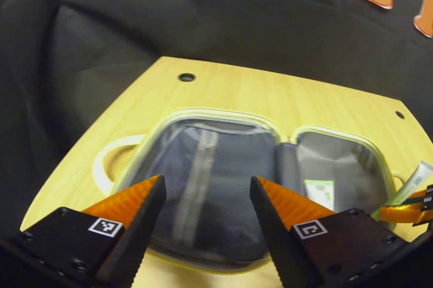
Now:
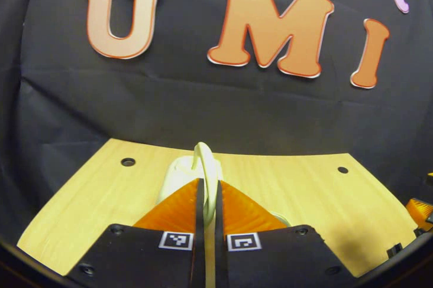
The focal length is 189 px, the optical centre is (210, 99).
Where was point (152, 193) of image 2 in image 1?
[222, 107]
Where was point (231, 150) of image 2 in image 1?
[296, 72]
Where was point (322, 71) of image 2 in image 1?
[393, 5]
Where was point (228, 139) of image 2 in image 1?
[294, 59]
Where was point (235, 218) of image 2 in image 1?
on the gripper
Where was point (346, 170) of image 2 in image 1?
[402, 116]
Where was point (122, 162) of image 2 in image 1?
[180, 78]
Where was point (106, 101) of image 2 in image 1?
[165, 12]
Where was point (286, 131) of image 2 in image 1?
[355, 60]
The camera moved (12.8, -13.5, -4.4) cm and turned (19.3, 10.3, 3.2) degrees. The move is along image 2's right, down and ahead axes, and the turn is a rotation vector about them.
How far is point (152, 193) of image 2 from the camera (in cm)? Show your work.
Match in image 1: (222, 107)
Lens distortion: too large to triangulate
Depth by eye ≈ 49.0 cm
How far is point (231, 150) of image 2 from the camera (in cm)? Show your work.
Match in image 1: (296, 72)
Lens distortion: too large to triangulate
Depth by eye ≈ 75.9 cm
